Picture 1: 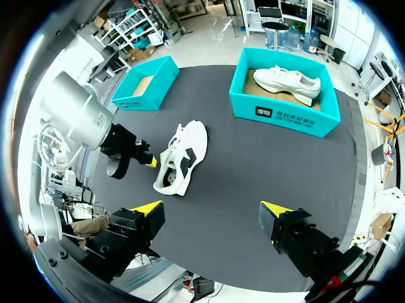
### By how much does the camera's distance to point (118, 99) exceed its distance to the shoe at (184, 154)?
0.151 meters

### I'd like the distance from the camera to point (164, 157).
0.442 meters

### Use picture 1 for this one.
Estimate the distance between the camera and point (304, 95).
0.392 meters

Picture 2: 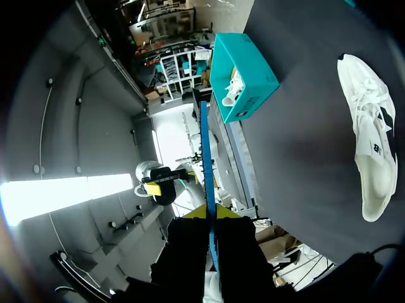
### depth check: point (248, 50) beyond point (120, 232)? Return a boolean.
False

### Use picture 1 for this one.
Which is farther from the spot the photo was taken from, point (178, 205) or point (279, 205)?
Point (178, 205)

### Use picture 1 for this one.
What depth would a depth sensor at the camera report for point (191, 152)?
0.457 meters

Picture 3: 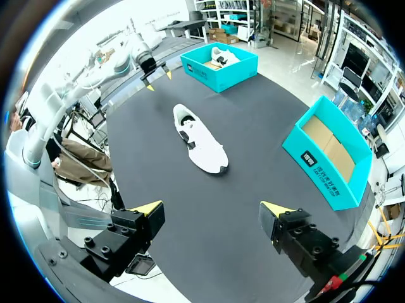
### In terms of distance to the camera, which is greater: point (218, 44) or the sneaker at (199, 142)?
Point (218, 44)

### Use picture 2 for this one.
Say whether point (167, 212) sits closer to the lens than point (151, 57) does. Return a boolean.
False

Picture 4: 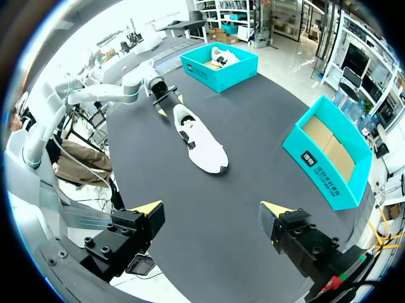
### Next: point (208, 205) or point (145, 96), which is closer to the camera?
Point (208, 205)

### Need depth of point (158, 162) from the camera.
0.507 meters

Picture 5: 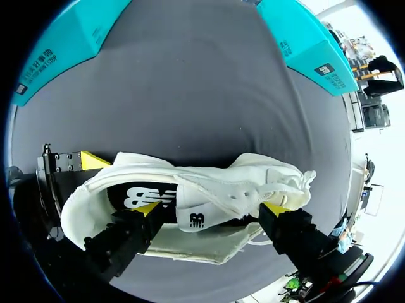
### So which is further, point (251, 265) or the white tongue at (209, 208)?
Point (251, 265)

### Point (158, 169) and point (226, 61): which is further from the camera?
Point (226, 61)

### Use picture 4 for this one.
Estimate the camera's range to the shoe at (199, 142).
0.447 meters

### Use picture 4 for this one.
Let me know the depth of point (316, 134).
0.457 meters

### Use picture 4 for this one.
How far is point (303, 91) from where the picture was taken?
1.597 meters

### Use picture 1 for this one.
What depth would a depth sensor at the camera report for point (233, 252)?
0.373 meters

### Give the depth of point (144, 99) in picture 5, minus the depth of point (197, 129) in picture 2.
-4.667 meters

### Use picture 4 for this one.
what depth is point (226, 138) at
0.509 meters

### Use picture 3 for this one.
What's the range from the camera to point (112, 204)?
0.734 meters

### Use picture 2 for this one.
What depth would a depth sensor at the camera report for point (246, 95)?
0.406 meters

